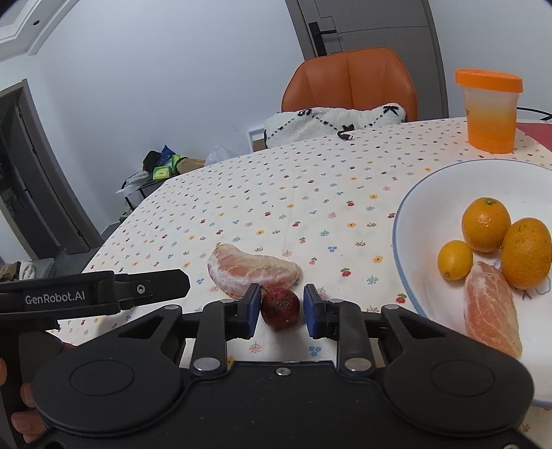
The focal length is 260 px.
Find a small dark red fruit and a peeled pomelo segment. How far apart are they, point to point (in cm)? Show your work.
Small dark red fruit: pixel (280, 307), depth ≈ 15.0 cm
Peeled pomelo segment: pixel (252, 273), depth ≈ 17.8 cm
Gap across the image ≈ 2.6 cm
Depth gap = 17.8 − 15.0 = 2.8 cm
Distance = √(gap across the image² + depth gap²) = √(2.6² + 2.8²) = 3.8 cm
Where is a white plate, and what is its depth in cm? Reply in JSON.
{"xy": [411, 221], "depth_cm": 15.2}
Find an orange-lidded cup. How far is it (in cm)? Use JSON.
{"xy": [490, 114], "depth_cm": 22.2}
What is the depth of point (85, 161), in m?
1.895
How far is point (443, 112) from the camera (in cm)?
136.0
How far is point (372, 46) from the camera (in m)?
1.207
